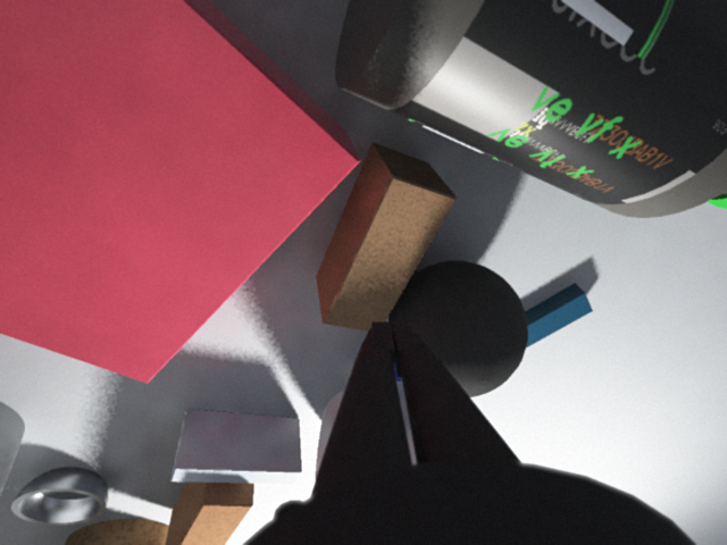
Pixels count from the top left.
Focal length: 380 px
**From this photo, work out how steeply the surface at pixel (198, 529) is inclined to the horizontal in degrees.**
1°.

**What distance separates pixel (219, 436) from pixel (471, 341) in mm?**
171 mm.

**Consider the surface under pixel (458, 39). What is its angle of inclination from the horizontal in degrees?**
19°.

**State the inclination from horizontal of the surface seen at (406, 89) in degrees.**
47°.

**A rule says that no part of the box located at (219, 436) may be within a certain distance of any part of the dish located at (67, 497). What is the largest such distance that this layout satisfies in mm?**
73 mm.

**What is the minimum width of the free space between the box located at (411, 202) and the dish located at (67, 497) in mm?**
213 mm.

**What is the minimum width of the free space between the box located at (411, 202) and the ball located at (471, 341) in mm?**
5 mm.

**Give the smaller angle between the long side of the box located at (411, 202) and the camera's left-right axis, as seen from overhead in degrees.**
67°.

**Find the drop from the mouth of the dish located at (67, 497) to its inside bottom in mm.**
13 mm.

